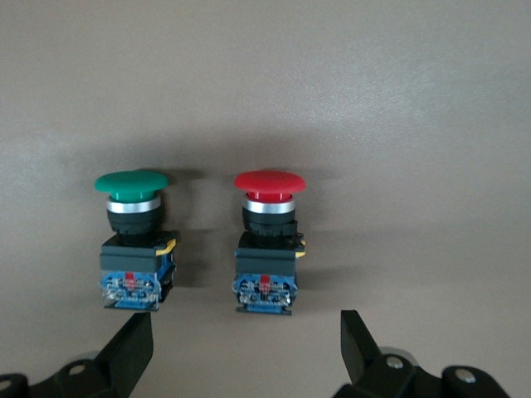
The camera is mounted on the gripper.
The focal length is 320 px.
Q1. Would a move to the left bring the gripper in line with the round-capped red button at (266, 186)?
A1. no

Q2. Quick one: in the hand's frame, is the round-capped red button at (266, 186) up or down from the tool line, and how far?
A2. up: 6.6 cm

